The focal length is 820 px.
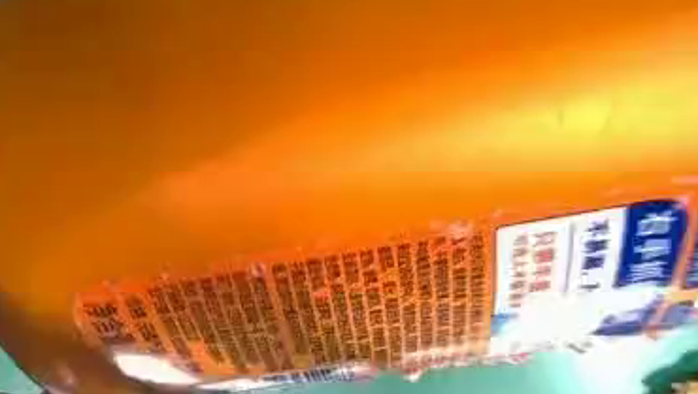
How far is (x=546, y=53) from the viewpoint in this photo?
0.379ft

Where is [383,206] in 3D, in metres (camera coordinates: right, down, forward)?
(0.004, 0.001, 0.117)

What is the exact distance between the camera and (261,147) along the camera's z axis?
0.371 ft

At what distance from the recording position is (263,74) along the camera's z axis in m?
0.115

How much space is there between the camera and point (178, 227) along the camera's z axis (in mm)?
114

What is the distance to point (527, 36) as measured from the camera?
0.116 m

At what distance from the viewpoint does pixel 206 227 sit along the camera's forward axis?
115mm

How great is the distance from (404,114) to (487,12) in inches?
0.71

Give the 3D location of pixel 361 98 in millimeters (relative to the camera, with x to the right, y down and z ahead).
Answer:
(1, -13, 114)

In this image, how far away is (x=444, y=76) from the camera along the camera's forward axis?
115mm

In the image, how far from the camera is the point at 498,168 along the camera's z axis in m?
0.117

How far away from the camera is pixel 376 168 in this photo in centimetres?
11.5

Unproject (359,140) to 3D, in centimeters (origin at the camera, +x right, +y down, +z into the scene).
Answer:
(0.1, -0.8, 11.4)

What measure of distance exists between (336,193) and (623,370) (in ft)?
0.953
